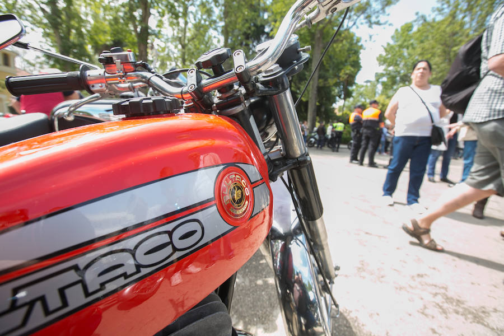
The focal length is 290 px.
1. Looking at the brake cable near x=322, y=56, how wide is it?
Around 6 mm, I'd say.
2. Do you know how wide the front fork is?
My estimate is 58 mm.
